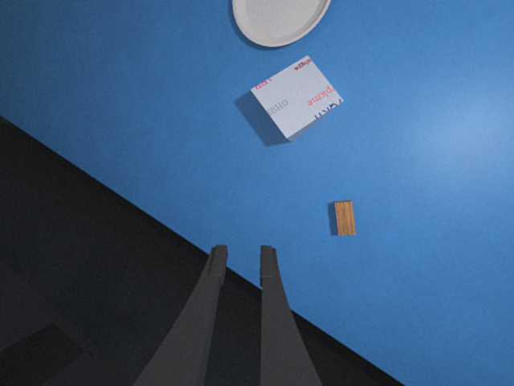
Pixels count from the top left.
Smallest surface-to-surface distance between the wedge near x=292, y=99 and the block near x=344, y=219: 11 centimetres
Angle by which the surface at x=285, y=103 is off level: 26 deg
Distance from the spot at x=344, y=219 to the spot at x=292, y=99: 19 centimetres
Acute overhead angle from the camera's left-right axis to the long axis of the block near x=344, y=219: 82 deg
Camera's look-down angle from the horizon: 72 deg
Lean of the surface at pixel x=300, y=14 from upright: 90 deg
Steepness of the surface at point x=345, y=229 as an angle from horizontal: 0 deg
